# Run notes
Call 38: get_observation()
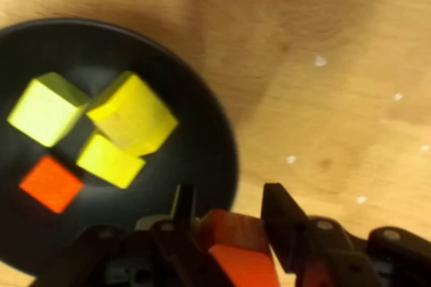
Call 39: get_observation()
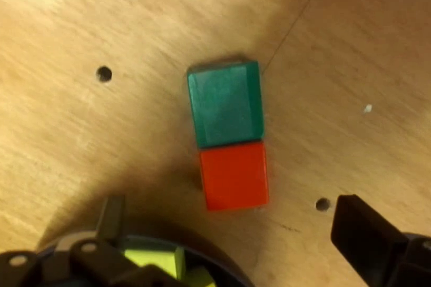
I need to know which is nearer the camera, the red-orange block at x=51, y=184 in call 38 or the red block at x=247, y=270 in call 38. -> red block
